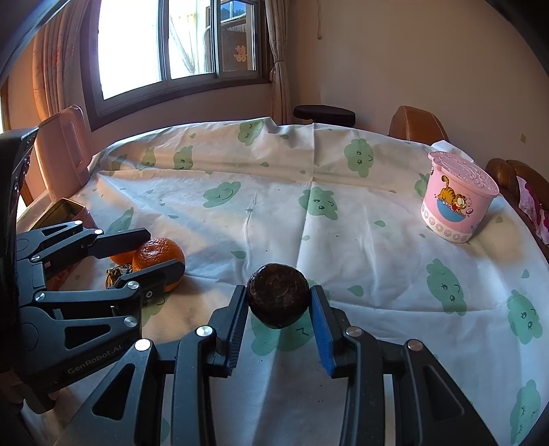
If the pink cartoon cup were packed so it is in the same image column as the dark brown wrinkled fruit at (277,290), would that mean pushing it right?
no
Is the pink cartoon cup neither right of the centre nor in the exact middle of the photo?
no
